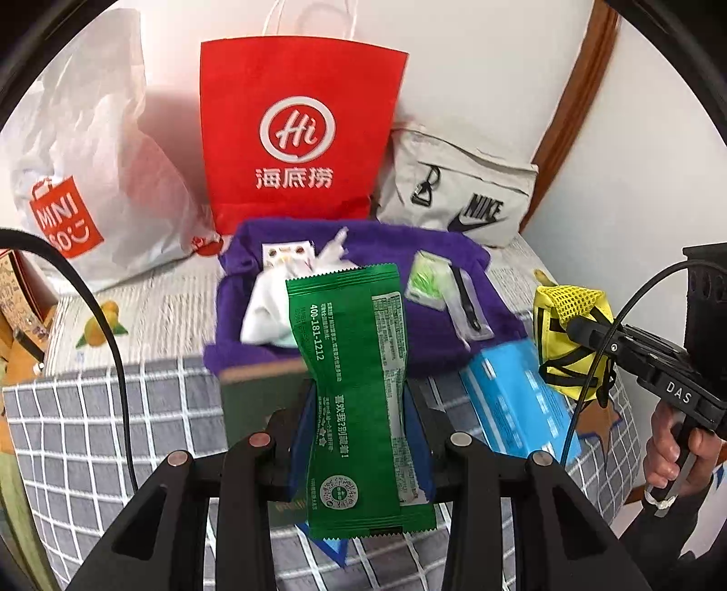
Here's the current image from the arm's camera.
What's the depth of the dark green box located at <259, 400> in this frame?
182 mm.
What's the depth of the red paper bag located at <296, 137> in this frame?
265 mm.
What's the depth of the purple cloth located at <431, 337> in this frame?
318 mm.
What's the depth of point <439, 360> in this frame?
266 mm.
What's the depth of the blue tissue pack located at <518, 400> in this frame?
231 mm.
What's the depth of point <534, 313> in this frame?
186 mm.
